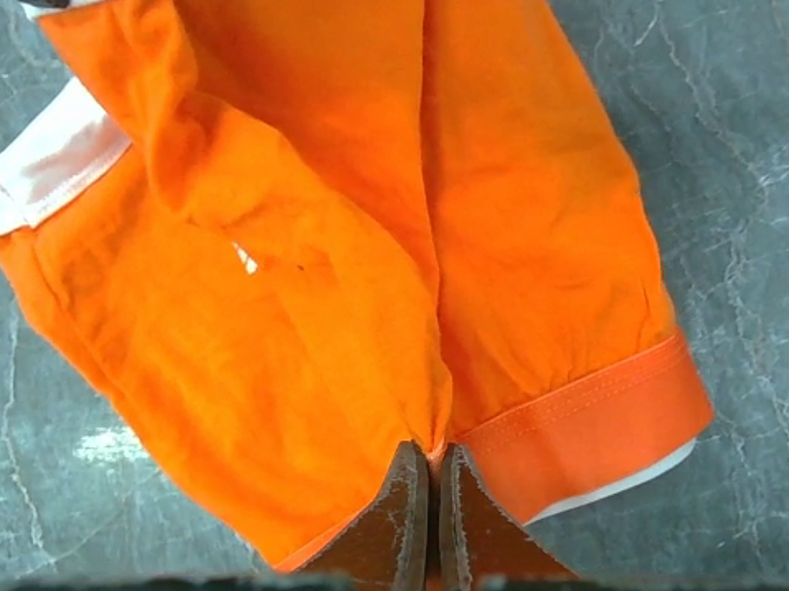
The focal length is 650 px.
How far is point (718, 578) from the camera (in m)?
0.225
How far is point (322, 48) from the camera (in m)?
0.162
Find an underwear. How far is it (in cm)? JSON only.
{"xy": [325, 223], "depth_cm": 14.7}
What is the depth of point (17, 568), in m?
0.223
